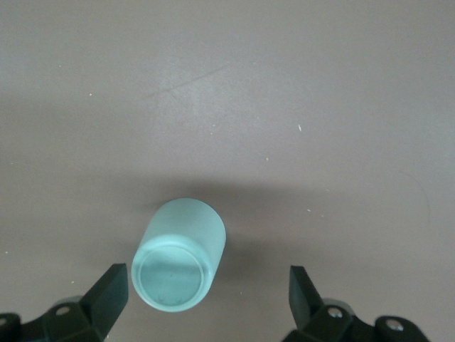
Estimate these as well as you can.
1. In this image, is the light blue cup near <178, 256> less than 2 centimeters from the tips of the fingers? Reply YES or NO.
NO
